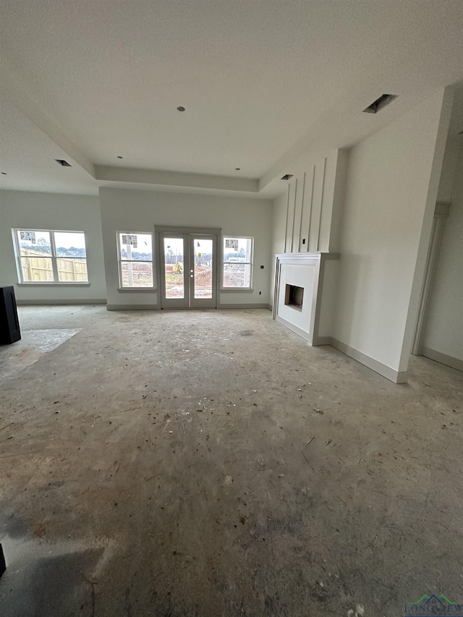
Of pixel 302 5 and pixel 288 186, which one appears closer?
pixel 302 5

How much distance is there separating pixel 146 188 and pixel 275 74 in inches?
167

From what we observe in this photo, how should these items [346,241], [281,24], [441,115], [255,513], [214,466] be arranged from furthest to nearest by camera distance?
1. [346,241]
2. [441,115]
3. [281,24]
4. [214,466]
5. [255,513]

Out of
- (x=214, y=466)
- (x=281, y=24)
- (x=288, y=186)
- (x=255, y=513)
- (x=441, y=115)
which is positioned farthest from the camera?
(x=288, y=186)

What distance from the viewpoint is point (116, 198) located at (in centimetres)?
605

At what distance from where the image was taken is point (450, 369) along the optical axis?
3338 millimetres

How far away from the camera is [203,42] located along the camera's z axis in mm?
2232

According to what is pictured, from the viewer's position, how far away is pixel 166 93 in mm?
2961

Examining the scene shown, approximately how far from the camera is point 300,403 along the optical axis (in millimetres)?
2461

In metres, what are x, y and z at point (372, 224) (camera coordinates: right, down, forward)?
(1.94, -1.15, 3.33)

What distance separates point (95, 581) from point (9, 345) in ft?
13.6

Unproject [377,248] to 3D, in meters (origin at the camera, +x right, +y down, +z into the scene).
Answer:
(1.96, -0.81, 3.27)

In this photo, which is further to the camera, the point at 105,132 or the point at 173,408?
the point at 105,132

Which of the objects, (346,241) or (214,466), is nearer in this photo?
(214,466)

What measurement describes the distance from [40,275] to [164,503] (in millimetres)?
7757

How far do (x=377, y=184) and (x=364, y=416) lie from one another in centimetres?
292

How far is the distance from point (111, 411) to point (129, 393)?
32 cm

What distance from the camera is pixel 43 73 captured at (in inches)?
105

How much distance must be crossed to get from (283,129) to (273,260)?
11.3 feet

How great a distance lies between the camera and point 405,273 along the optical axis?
2857mm

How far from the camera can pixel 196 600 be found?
1.02 m

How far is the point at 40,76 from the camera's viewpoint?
2.70 metres

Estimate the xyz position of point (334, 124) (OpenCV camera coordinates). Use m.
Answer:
(1.35, -2.40, 3.17)
